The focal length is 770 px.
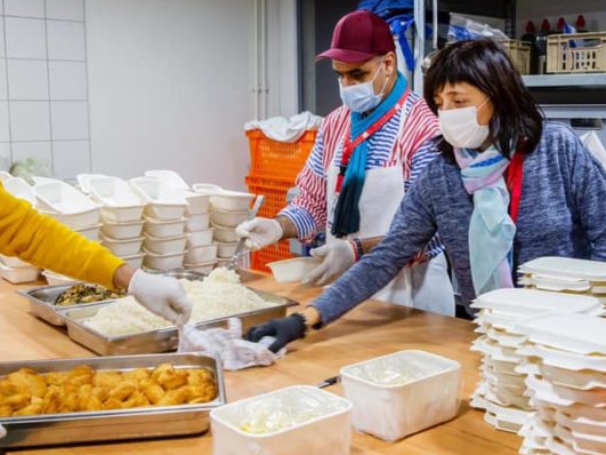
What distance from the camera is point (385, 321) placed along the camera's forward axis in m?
2.24

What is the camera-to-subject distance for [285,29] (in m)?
5.46

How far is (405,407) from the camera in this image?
1432 mm

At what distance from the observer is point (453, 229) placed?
214 centimetres

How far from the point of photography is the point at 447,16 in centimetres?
386

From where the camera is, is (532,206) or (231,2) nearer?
(532,206)

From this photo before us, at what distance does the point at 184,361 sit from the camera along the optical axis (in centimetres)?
175

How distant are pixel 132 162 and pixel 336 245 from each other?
8.77 ft

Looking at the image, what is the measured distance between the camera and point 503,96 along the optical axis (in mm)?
2034

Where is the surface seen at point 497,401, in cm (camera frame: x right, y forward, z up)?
(38, 148, -34)

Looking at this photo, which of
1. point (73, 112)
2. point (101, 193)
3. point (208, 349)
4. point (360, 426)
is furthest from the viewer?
point (73, 112)

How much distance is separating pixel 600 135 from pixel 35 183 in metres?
2.29

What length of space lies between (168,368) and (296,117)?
300cm

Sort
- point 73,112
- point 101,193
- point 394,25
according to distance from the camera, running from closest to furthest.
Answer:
point 101,193
point 394,25
point 73,112

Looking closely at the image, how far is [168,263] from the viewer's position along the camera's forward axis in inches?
114

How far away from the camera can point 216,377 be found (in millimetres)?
1648

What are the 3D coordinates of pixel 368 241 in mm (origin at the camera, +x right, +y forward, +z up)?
(220, 2596, -48)

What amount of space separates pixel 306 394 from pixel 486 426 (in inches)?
14.3

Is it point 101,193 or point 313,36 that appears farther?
point 313,36

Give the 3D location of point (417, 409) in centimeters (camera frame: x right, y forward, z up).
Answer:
(22, 145, -34)

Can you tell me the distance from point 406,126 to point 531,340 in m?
1.58

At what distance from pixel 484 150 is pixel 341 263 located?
66 cm

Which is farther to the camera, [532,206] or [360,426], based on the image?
[532,206]
